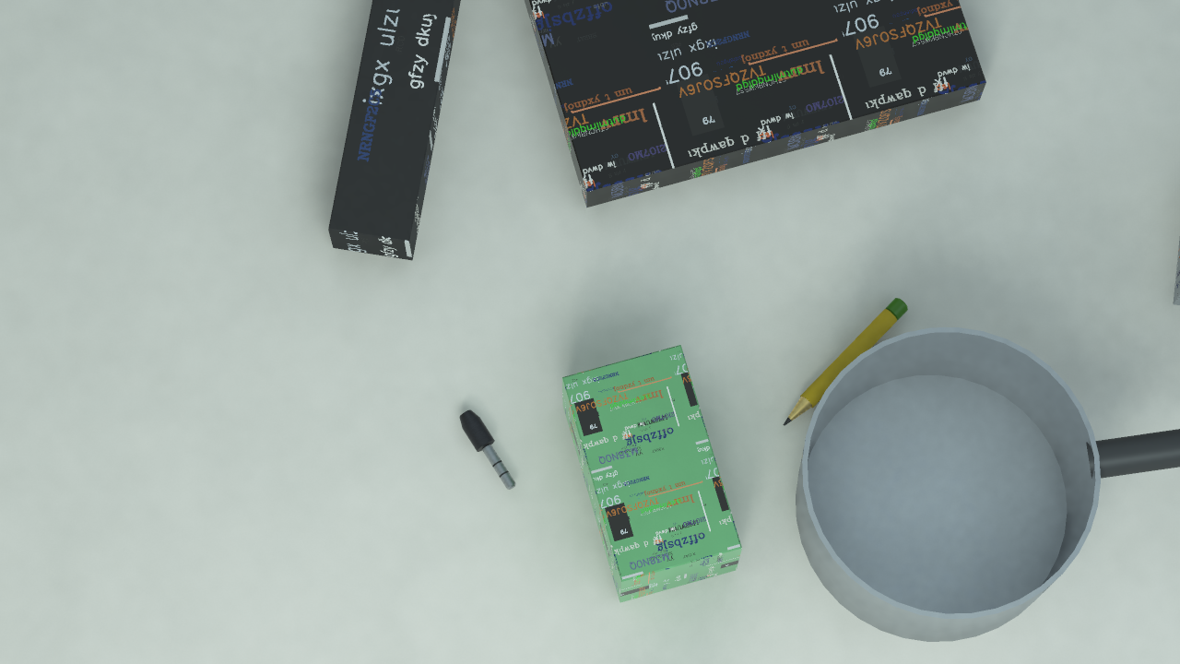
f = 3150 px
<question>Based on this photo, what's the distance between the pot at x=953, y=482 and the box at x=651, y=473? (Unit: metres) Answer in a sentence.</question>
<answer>distance from the pot at x=953, y=482 to the box at x=651, y=473 is roughly 0.19 metres</answer>
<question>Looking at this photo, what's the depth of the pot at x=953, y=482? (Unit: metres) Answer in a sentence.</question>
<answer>The camera is separated from the pot at x=953, y=482 by 1.89 metres.</answer>
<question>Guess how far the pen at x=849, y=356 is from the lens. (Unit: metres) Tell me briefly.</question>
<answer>The camera depth at the pen at x=849, y=356 is 1.90 metres.</answer>
